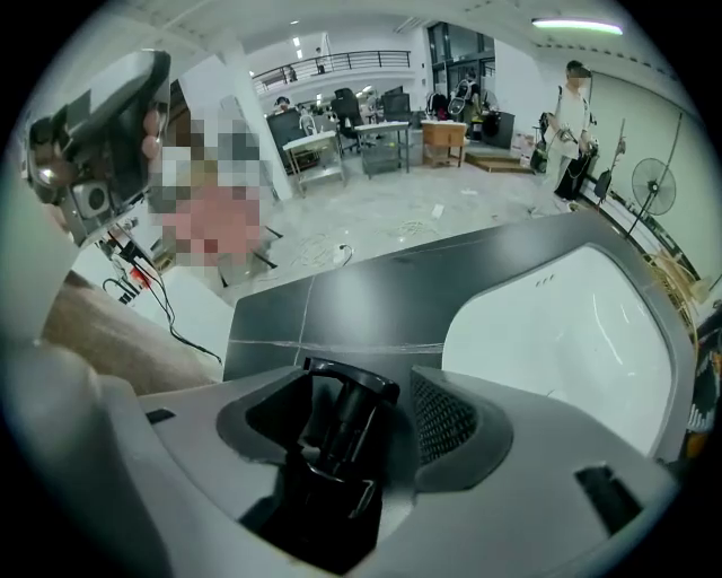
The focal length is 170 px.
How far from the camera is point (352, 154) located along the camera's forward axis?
3197 millimetres

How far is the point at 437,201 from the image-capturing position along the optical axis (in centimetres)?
170.6

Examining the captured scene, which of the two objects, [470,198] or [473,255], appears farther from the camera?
[470,198]

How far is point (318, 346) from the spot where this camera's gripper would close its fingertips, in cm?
5.9

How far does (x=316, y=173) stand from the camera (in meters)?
2.350

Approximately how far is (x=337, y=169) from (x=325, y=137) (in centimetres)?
52.6

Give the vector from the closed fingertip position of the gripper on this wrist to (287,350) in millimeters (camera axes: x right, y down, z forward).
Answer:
(-67, 13, 52)

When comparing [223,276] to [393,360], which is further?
[223,276]

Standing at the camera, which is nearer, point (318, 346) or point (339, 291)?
point (318, 346)

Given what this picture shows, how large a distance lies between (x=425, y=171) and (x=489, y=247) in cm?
293.5

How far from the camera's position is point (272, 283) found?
4.383ft

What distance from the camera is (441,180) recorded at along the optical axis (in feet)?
6.743

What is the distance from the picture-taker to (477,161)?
2.271 metres

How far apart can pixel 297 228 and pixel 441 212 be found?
1.574m

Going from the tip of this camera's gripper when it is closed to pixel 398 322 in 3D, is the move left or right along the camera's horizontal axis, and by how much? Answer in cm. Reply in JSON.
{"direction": "right", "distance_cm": 4.2}

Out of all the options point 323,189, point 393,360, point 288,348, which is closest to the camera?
point 393,360

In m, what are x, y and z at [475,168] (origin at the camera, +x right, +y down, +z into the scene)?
(1.981, -2.018, 2.262)

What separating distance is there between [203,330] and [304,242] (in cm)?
116.0

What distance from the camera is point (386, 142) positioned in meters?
2.277

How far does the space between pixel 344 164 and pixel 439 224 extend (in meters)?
2.798

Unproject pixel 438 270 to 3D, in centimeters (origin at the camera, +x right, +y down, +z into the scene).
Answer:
(8.5, -1.7, 17.7)

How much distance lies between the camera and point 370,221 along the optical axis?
1.638 meters

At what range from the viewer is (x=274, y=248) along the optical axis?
166.0cm

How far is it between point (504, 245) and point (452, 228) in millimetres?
1451

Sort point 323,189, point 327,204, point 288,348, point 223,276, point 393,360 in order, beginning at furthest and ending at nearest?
1. point 323,189
2. point 327,204
3. point 223,276
4. point 288,348
5. point 393,360

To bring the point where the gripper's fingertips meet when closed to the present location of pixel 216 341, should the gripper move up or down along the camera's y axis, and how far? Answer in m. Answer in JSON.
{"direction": "down", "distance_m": 0.286}

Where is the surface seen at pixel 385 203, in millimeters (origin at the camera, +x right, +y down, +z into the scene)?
(282, -936, 1823)
